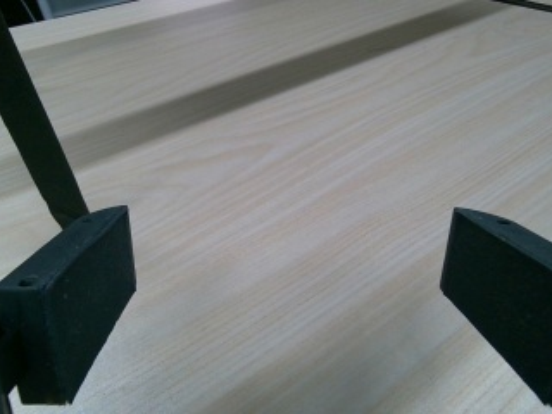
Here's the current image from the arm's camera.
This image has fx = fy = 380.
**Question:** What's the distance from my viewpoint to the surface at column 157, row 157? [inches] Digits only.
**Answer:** 10.0

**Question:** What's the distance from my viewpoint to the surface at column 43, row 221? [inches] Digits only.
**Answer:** 8.4

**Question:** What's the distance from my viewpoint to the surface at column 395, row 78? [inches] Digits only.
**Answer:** 13.5

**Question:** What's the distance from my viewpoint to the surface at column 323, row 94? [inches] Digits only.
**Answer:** 12.6

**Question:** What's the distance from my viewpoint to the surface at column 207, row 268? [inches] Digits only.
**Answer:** 7.5

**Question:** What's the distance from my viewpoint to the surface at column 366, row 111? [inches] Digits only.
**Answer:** 12.0

